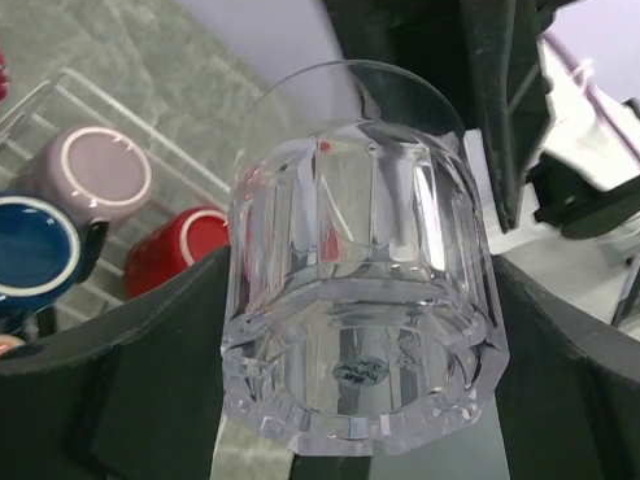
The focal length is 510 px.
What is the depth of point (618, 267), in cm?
99.0
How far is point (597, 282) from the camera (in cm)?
122.9
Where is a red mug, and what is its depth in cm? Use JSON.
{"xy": [195, 232], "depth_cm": 44.4}
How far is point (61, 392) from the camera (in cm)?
6.4
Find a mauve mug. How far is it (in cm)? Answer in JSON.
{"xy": [94, 173], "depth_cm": 39.3}
